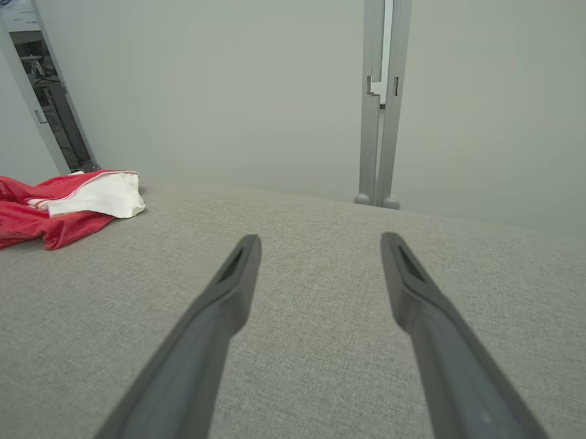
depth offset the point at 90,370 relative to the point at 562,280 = -3.4 centimeters
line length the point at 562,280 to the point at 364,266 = 18.3 centimeters
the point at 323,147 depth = 71.0 centimeters
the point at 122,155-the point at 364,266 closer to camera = the point at 364,266
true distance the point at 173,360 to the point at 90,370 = 22.0 centimeters
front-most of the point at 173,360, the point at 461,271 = the point at 173,360
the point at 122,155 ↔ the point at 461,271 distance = 107.6 centimeters
